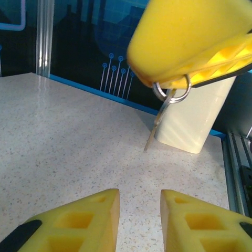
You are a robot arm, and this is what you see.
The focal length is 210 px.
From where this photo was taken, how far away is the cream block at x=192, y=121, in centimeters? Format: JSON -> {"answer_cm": 45.1}
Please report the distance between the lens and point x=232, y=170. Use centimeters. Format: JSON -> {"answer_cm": 46.8}
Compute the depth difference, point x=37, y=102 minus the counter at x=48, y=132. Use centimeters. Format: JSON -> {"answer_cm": 11.7}
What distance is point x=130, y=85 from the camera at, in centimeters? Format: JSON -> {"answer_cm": 73.4}
